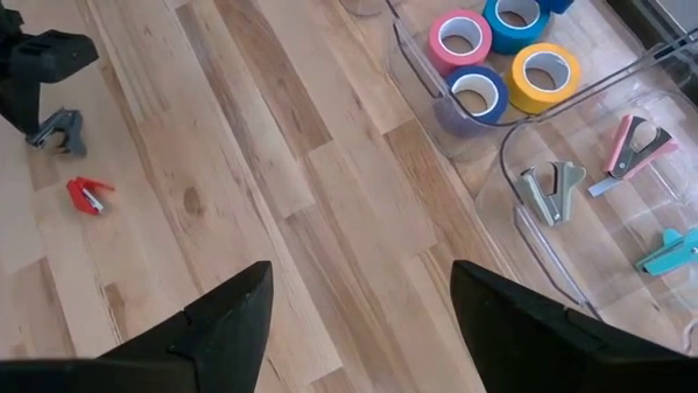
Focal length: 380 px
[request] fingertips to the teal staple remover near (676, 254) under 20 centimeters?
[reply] no
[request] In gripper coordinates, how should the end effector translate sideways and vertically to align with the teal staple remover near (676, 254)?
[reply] 27.0 centimeters right / 8.5 centimeters down
